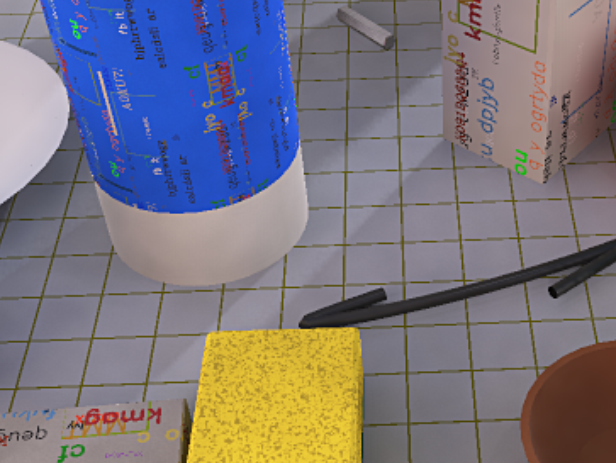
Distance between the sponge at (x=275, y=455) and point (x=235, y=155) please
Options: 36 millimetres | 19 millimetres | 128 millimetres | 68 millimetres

128 millimetres

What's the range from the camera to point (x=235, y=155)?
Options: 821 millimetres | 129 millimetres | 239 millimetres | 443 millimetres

443 millimetres

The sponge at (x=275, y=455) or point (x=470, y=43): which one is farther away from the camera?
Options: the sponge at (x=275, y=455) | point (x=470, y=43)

point (x=470, y=43)

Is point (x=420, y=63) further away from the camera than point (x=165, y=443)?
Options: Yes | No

Yes

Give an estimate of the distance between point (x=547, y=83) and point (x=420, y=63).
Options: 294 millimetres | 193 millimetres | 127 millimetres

127 millimetres

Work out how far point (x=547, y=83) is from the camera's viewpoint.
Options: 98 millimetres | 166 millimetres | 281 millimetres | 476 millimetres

476 millimetres

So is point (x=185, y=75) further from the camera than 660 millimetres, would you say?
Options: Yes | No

No

